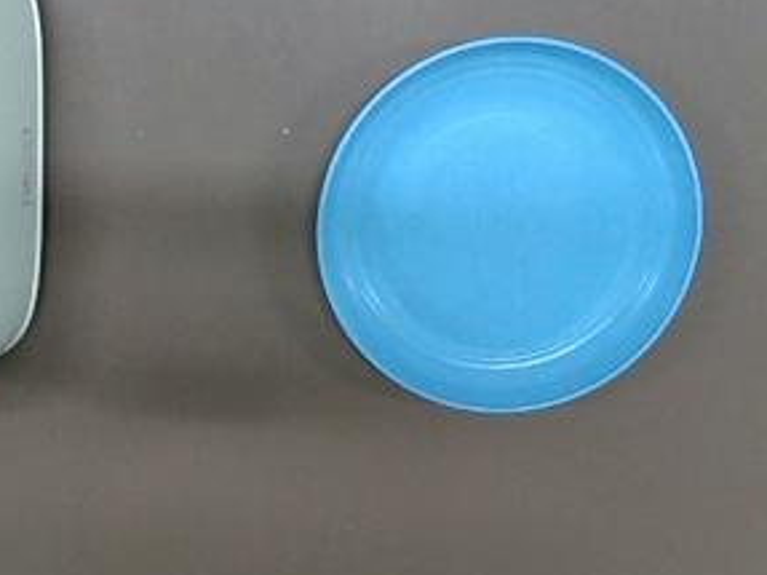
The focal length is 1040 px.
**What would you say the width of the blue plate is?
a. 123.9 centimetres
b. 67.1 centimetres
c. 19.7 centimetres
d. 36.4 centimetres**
c.

